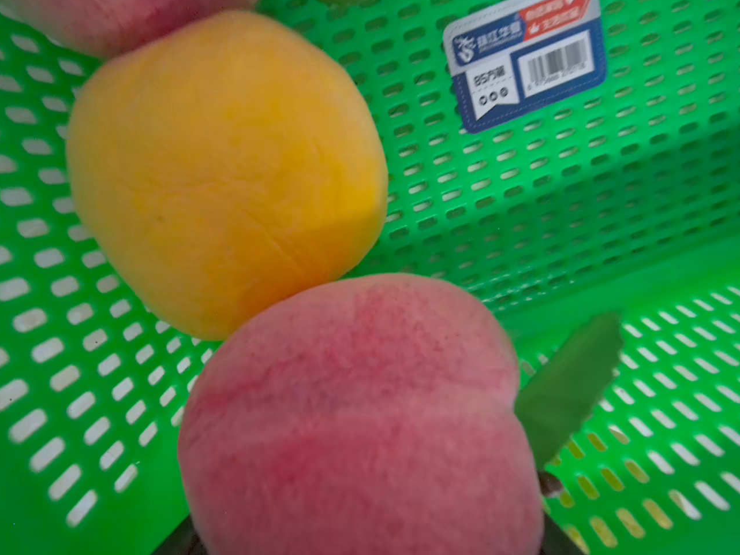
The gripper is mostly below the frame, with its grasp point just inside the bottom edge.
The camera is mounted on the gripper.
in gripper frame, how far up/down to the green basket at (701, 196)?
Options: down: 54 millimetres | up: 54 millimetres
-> up: 54 millimetres
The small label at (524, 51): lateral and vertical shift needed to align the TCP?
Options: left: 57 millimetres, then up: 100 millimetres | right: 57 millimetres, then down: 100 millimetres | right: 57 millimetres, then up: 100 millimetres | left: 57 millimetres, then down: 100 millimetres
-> right: 57 millimetres, then up: 100 millimetres
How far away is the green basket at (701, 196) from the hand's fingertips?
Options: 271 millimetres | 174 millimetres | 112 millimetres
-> 174 millimetres
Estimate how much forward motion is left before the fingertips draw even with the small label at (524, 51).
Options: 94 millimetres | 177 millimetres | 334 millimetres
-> 94 millimetres
